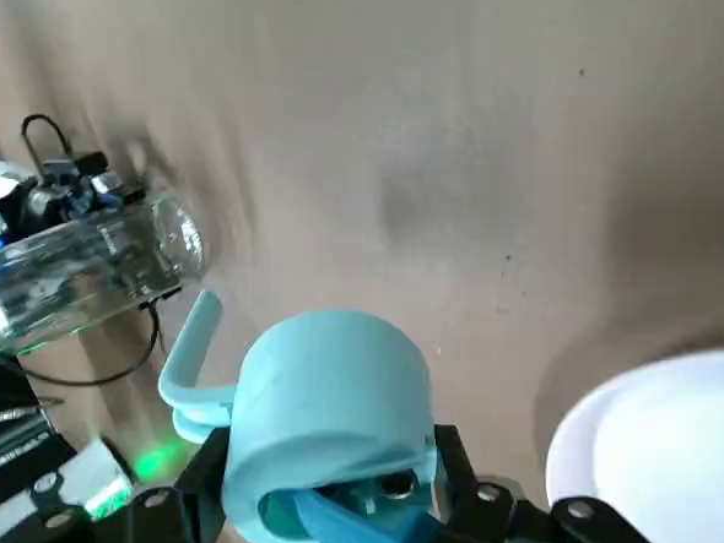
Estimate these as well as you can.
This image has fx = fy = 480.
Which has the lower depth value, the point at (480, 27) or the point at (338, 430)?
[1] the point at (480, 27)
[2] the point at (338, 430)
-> [2]
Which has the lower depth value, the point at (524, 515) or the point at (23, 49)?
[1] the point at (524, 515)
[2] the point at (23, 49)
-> [1]
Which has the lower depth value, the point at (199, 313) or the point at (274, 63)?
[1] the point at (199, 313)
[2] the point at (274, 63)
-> [1]
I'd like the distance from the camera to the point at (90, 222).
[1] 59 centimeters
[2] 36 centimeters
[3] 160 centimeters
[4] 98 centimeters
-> [2]
